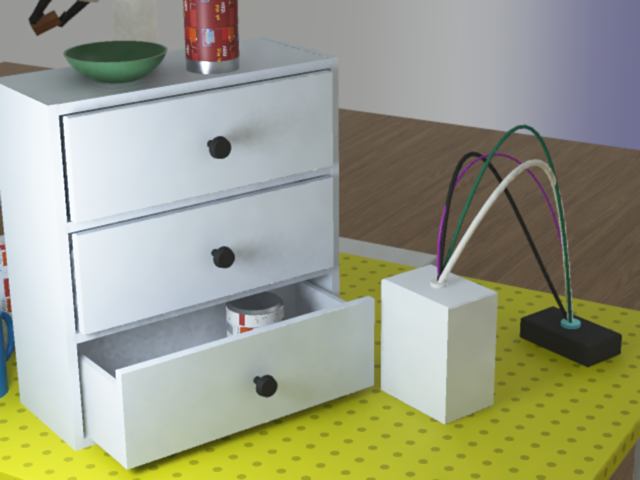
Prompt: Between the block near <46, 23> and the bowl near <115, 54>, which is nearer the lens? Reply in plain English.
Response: The bowl is nearer the lens.

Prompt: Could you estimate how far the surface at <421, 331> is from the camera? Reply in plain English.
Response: About 5.5 feet.

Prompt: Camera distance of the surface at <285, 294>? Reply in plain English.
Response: 6.0 feet, roughly.

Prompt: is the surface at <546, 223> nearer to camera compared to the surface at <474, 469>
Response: No

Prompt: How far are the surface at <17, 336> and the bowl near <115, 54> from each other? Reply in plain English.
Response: Roughly 1.2 feet.

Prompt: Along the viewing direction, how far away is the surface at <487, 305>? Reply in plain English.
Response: That's 5.5 feet.

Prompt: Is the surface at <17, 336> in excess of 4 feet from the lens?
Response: Yes

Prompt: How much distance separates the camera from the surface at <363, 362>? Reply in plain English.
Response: Estimated at 5.7 feet.

